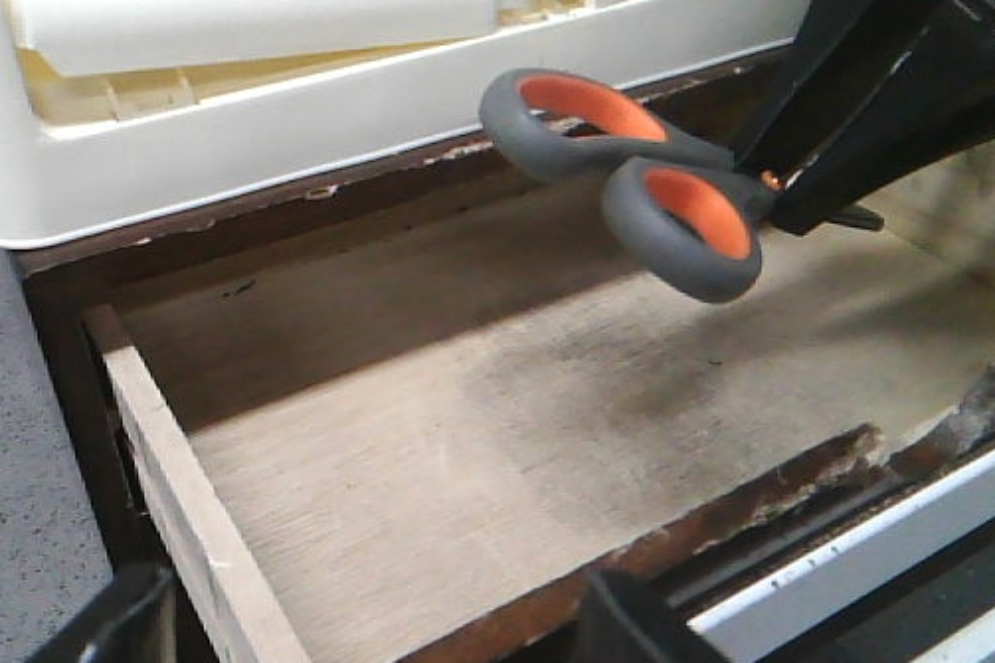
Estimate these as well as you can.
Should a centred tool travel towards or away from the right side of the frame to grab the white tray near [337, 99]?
away from

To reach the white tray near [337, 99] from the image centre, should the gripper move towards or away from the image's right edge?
away from

